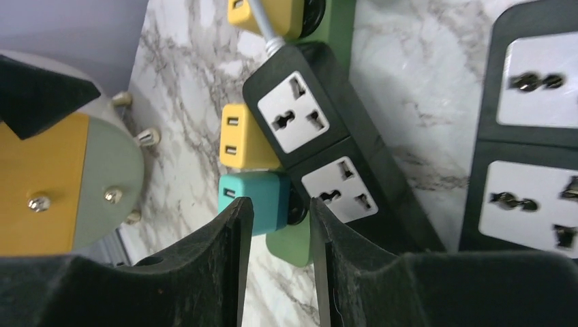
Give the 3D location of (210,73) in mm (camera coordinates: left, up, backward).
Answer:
(90, 104, -335)

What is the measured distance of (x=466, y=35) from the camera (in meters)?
0.164

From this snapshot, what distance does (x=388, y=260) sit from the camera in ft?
0.228

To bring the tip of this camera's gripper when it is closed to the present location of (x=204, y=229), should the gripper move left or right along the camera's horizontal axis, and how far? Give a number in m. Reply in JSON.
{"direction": "left", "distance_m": 0.024}

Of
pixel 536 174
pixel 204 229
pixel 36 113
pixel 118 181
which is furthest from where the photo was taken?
pixel 118 181

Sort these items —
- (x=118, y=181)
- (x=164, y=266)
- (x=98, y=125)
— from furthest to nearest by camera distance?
(x=118, y=181) → (x=98, y=125) → (x=164, y=266)

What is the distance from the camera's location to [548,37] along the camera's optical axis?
0.119 m

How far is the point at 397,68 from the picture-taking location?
0.628 ft

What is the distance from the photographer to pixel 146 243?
1.562ft

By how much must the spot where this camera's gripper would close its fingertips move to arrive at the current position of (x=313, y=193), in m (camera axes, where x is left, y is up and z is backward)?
(-0.018, 0.003, -0.020)

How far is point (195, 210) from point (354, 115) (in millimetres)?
276

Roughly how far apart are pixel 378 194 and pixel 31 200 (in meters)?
0.392

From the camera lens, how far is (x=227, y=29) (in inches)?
12.23

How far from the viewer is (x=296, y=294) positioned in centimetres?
25.9

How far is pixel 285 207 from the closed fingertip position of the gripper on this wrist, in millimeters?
62

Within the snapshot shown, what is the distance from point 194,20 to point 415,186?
0.319m

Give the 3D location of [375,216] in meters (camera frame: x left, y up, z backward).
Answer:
(-0.044, -0.027, -0.153)

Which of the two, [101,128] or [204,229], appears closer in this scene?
[204,229]

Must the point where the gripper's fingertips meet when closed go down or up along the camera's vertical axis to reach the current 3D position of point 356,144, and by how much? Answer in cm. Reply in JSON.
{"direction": "up", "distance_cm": 2.9}

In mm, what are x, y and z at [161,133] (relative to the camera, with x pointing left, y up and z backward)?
(186, 45, -424)

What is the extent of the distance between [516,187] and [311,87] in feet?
0.333

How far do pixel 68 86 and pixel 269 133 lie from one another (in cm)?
16.6

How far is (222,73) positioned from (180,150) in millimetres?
126

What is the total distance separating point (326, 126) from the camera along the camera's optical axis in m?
0.149

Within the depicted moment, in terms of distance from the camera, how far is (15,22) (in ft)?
1.315

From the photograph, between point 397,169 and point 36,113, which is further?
point 36,113

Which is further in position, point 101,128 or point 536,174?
point 101,128
